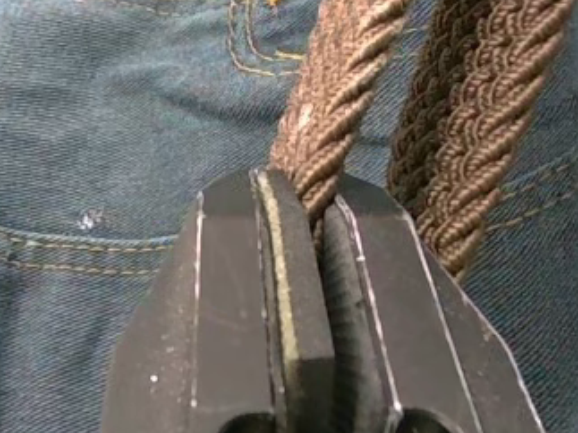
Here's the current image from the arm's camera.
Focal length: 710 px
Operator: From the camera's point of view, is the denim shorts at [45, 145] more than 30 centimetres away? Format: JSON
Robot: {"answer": false}
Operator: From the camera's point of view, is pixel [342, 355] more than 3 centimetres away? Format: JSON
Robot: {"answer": true}
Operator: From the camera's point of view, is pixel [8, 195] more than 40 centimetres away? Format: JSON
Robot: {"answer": false}
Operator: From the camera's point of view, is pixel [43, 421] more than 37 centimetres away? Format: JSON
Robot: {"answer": false}
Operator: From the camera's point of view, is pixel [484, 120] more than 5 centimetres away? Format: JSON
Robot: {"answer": true}
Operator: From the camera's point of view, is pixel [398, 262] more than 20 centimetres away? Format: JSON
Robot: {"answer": false}
